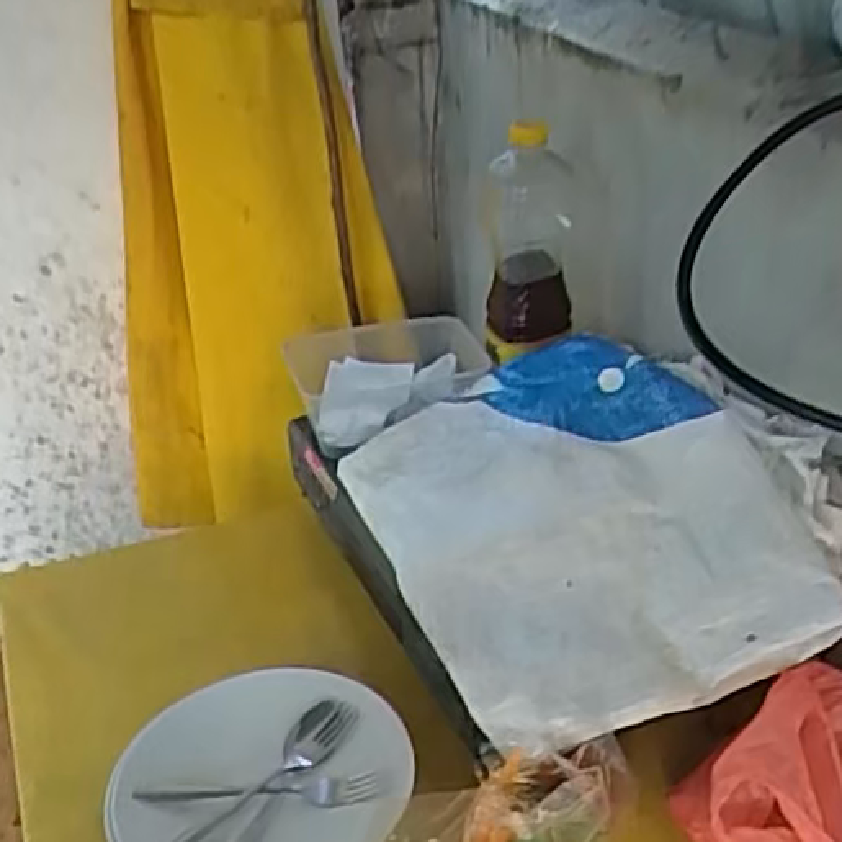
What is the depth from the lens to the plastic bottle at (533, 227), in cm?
86.2
